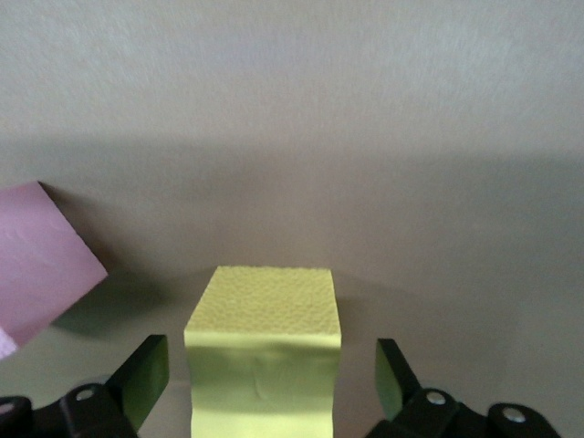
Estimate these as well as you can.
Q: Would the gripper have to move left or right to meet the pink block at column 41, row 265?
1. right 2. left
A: 2. left
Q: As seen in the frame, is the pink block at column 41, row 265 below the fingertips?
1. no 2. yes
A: 1. no
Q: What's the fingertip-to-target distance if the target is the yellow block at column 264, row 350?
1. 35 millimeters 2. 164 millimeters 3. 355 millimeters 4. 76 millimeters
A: 1. 35 millimeters
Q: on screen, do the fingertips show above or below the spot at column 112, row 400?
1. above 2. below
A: 1. above
